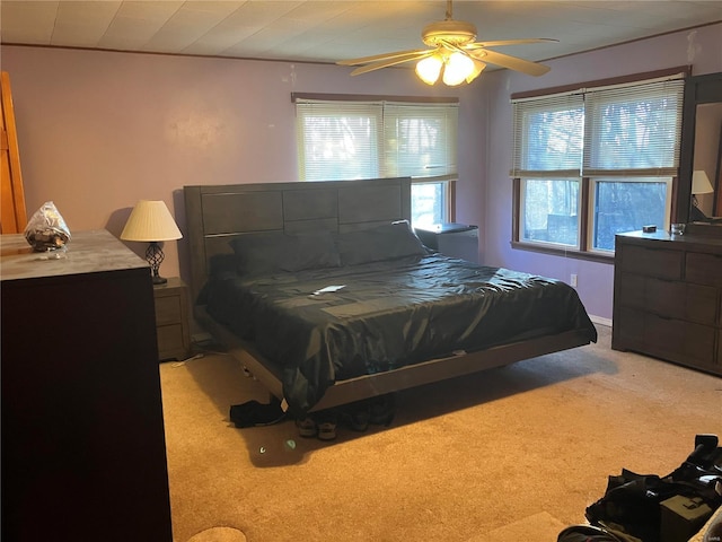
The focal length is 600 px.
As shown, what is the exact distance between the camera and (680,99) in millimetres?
4375

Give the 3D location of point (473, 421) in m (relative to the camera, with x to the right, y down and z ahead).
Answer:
(0.62, 0.84, 3.35)

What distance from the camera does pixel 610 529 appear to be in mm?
1749

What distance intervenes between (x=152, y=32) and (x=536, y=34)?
257cm

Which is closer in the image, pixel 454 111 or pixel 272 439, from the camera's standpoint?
pixel 272 439

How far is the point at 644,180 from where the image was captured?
4.73 metres

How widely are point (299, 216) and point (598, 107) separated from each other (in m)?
2.62

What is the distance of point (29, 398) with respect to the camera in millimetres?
1266

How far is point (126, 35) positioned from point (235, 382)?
236 cm

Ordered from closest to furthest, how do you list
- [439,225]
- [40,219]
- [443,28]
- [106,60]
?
[40,219], [443,28], [106,60], [439,225]

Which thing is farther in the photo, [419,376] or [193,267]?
[193,267]

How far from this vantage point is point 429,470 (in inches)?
111

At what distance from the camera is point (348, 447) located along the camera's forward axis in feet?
10.1

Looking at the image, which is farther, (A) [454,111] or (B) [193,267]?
(A) [454,111]

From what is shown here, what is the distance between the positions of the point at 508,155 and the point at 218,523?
454 centimetres

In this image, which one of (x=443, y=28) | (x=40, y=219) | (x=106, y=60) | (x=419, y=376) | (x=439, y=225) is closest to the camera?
(x=40, y=219)

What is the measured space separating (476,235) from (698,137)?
1.94 metres

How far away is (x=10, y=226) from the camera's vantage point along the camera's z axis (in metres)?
3.70

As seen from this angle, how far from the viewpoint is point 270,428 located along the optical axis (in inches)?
130

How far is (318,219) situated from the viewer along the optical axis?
5094 mm

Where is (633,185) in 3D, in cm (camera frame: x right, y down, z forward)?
(221, -69, 490)

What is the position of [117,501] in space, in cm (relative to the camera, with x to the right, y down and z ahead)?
(-55, 52, 137)

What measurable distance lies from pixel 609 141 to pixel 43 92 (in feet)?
14.1
